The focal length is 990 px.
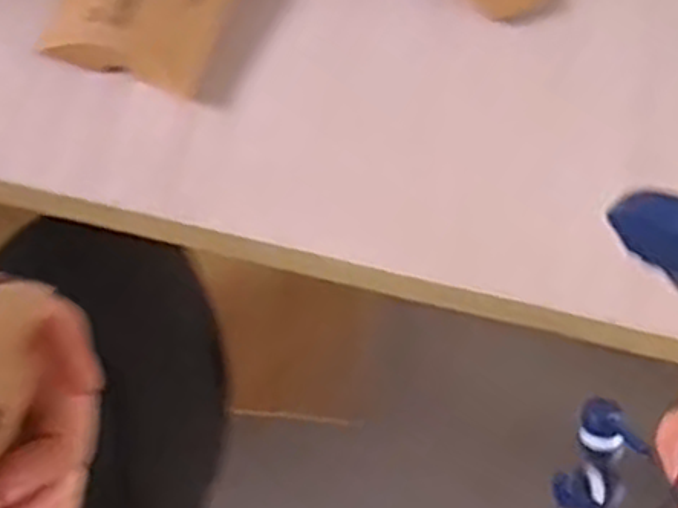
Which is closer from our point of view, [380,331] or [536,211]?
[536,211]

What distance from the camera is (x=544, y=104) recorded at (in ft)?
1.240

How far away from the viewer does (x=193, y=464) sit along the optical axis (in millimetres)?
537

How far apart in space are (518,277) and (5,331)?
0.587ft

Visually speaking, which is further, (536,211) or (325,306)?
(325,306)

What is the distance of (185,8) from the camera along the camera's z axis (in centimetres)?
35.7

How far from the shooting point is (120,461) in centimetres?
52.6

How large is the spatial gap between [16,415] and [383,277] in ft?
0.442

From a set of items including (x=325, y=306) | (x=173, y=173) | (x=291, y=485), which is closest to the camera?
(x=173, y=173)

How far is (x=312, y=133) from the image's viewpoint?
36.1cm

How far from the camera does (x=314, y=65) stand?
366 mm

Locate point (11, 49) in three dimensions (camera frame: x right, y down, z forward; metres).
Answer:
(-0.121, -0.075, 0.356)

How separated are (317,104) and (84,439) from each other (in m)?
0.147

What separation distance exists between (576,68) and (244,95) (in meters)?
0.127

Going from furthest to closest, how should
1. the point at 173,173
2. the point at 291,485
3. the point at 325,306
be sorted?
the point at 291,485
the point at 325,306
the point at 173,173

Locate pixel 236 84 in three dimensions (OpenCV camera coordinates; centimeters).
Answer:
(-3.8, -6.2, 35.9)

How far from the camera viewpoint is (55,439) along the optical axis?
289 millimetres

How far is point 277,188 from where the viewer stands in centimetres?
35.4

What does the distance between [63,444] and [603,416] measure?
154mm

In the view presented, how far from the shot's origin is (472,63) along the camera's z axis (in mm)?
376

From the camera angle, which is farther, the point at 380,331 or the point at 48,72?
the point at 380,331

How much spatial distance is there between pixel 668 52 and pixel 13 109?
0.247m

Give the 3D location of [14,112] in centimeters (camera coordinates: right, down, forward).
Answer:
(-11.8, -5.1, 35.0)
